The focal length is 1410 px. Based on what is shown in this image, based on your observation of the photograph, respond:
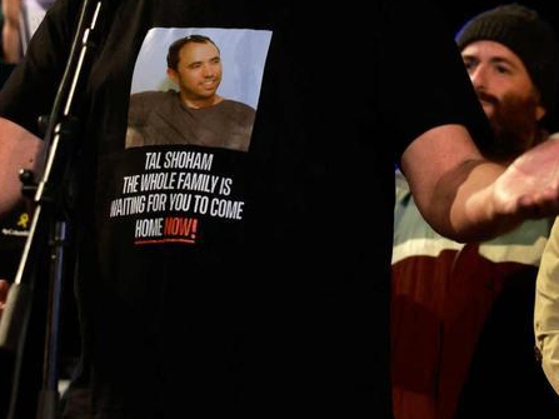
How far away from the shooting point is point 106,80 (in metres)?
2.25

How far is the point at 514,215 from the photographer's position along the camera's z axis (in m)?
1.85

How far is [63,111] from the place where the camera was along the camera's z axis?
1.96m

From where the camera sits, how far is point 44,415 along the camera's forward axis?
183cm

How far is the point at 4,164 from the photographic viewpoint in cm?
233

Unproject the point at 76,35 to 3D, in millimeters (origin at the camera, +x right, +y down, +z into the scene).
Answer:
(-292, -250, 2014)

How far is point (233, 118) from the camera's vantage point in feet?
7.01

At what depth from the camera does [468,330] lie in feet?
12.1

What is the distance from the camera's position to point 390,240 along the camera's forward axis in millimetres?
2200

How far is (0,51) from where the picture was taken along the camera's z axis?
14.7 feet

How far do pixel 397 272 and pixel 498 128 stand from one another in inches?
23.3

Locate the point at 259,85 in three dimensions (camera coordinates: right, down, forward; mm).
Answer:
(-31, -190, 2152)

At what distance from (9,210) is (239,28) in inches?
20.2

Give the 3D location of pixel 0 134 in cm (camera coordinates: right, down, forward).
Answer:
(-47, -13, 235)
